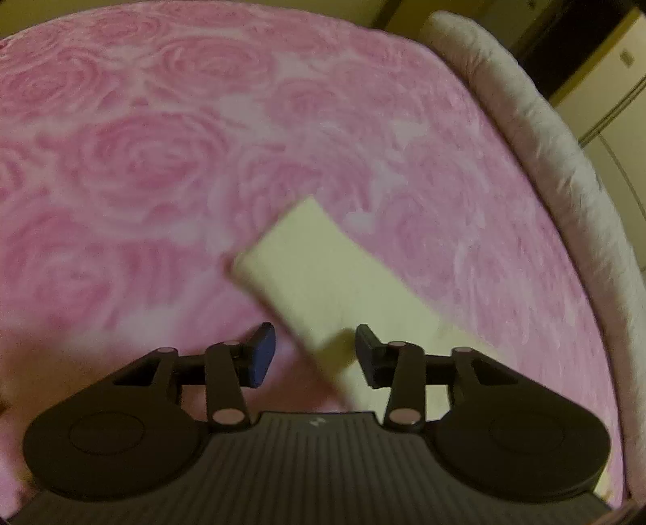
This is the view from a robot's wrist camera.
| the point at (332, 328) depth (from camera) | 7 inches |
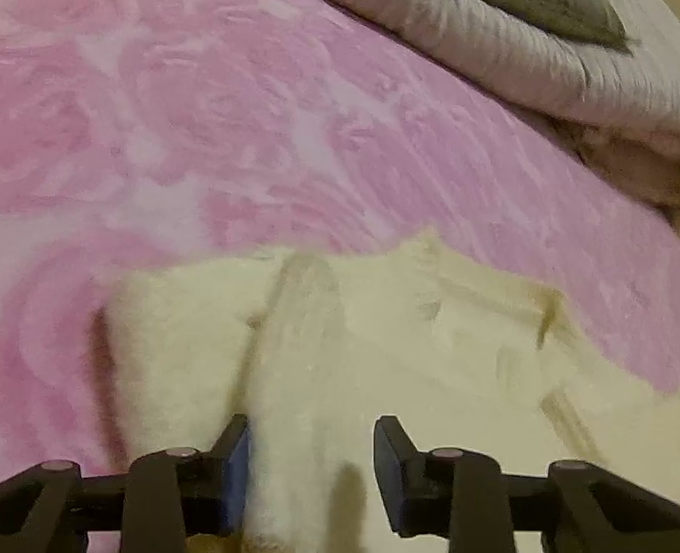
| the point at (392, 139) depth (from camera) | 18 inches |
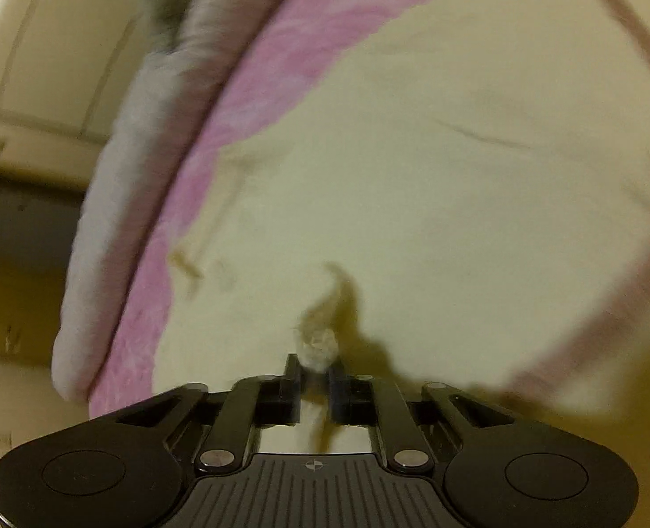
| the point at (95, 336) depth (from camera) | 23 inches |
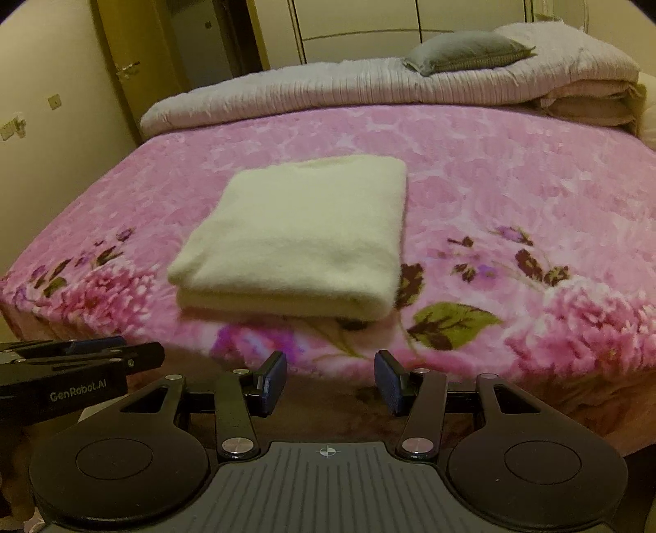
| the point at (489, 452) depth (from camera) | 2 inches |
